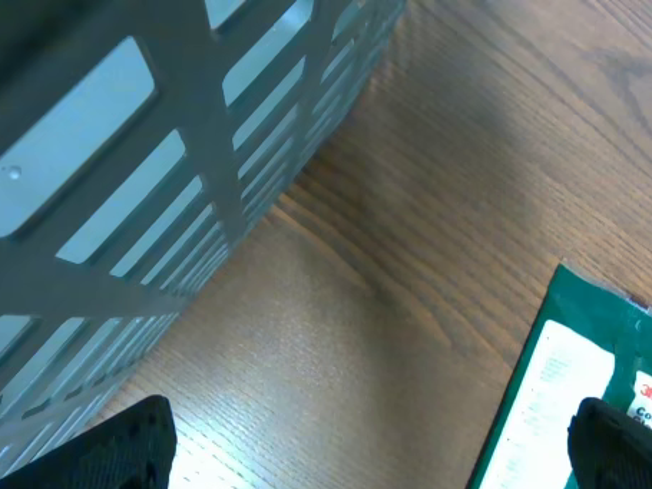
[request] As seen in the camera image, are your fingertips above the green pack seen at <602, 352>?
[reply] no
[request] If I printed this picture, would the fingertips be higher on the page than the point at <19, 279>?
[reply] no
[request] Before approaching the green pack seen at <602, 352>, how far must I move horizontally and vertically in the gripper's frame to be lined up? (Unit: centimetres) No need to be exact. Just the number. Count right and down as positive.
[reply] (+15, +12)
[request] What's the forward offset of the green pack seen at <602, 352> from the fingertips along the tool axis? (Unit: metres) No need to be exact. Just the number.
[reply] 0.18
